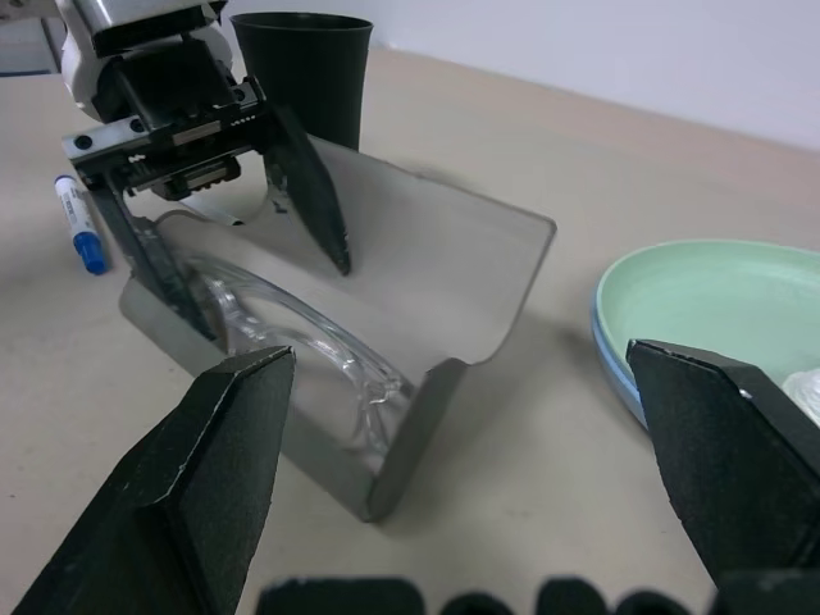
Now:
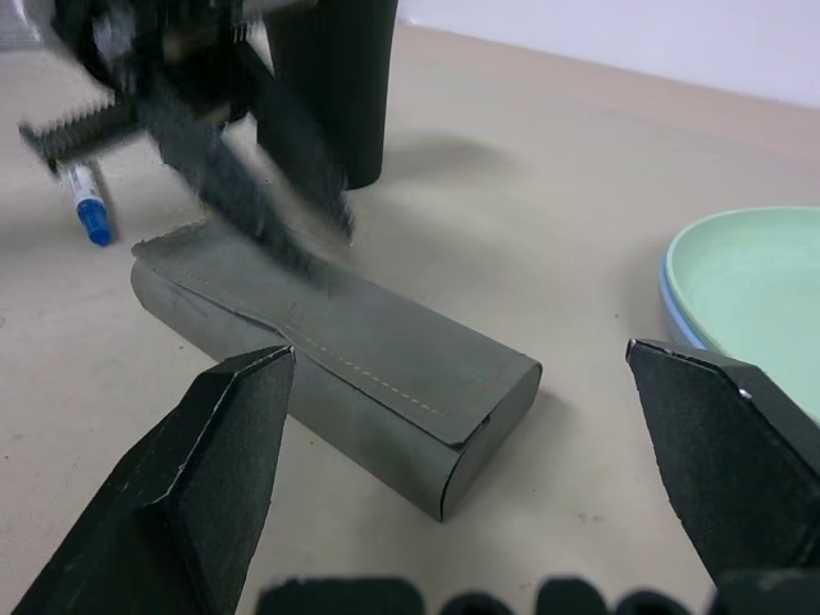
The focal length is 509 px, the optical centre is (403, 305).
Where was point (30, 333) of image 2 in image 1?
[33, 358]
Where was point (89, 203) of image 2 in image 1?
[84, 235]
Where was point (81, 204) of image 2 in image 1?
[77, 236]
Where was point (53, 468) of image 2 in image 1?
[59, 478]
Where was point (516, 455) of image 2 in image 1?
[466, 460]
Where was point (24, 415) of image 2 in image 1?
[32, 432]
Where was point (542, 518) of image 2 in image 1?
[485, 513]
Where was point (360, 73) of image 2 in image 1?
[334, 115]
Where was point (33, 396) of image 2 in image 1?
[39, 415]
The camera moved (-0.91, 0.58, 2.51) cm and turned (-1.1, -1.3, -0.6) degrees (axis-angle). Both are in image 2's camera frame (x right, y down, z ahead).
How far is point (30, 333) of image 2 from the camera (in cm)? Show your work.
In image 1: (33, 358)
Lens distortion: small
Without the rotation = (33, 358) rotated by (1.1, 1.3, 0.6) degrees = (51, 344)
Disparity in x = 51 − 30 = 21 px
Pixels from centre = 51 − 403 = -352 px
Depth = (focal length × move right − pixels from centre × move ahead) ÷ disparity = (509 × (-0.91) − (-352) × 2.51) ÷ 21 = (-463.19 − (-883.52)) ÷ 21 = 420.33 ÷ 21 = 20.0 cm
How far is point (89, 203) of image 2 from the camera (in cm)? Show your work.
In image 1: (84, 235)
Lens distortion: small
Without the rotation = (84, 235) rotated by (1.1, 1.3, 0.6) degrees = (100, 223)
Disparity in y = 223 − 203 = 20 px
Pixels from centre = 223 − 305 = -82 px
Depth = (focal length × move down − pixels from centre × move ahead) ÷ disparity = (509 × 0.58 − (-82) × 2.51) ÷ 20 = (295.22 − (-205.82)) ÷ 20 = 501.04 ÷ 20 = 25.1 cm
